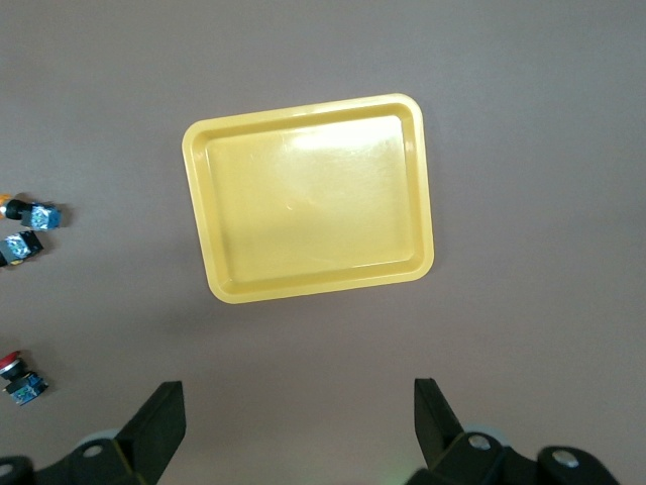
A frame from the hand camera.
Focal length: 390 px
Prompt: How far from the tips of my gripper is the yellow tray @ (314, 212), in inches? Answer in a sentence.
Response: I'd put it at 17.0 inches.

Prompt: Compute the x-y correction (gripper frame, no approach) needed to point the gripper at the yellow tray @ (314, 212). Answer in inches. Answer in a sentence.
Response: You'd move 0.1 inches to the left and 2.3 inches up.

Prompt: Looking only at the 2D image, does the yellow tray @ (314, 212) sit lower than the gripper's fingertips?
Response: No.

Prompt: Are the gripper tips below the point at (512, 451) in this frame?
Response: No.

